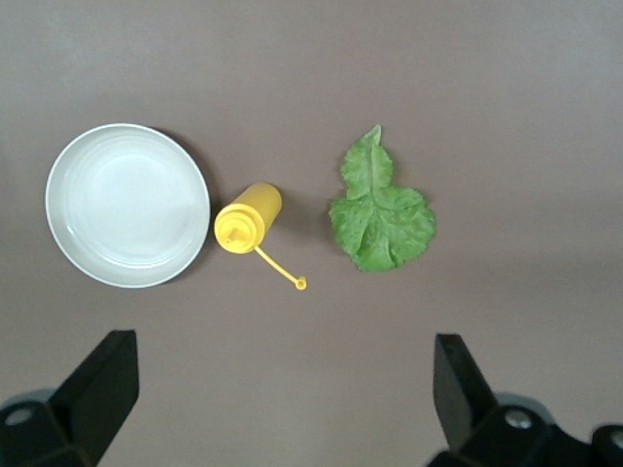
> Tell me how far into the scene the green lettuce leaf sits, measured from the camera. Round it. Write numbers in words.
Fifty-nine centimetres.
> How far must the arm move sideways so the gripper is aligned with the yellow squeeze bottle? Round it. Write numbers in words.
Six centimetres left.
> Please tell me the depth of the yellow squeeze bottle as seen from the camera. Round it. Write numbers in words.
Forty-six centimetres.
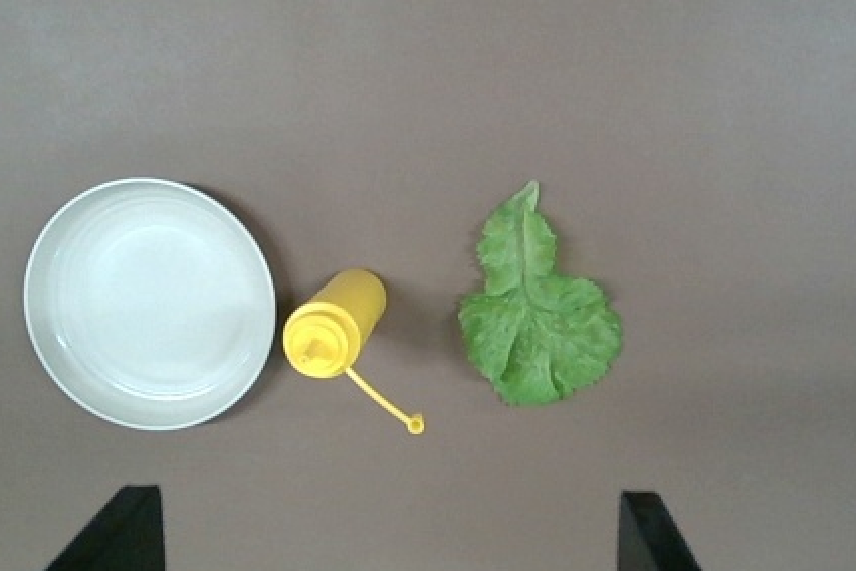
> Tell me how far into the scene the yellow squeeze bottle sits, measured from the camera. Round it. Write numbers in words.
Forty-six centimetres.
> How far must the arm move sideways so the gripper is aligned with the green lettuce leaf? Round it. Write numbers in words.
Nine centimetres right.
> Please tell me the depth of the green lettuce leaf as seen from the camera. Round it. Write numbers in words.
Fifty-nine centimetres.
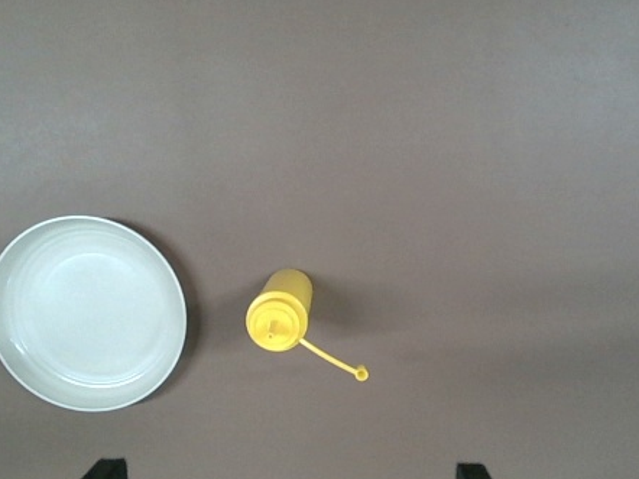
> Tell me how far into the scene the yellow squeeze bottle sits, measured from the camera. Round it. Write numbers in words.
Forty-two centimetres.
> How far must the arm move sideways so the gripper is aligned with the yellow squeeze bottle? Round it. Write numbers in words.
Three centimetres left.
